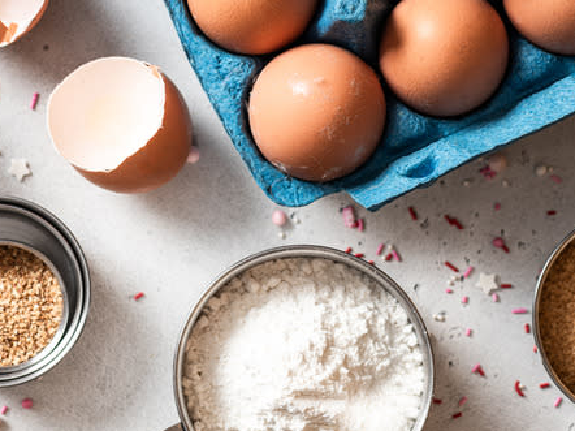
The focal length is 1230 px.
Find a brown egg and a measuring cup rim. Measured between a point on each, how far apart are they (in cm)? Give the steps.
Brown egg: at (120, 124), depth: about 40.8 cm
Measuring cup rim: at (374, 279), depth: about 40.5 cm
Difference in the image plane: about 9.8 cm
Depth difference = 40.8 - 40.5 = 0.3 cm
Straight-line distance = sqrt(difference in the image plane^2 + depth difference^2) = sqrt(9.8^2 + 0.3^2) = 9.8 cm
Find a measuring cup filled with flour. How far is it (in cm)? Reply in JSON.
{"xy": [272, 395], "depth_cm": 38.7}
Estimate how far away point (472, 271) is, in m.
0.423
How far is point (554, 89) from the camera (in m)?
0.378
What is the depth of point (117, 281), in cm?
42.2
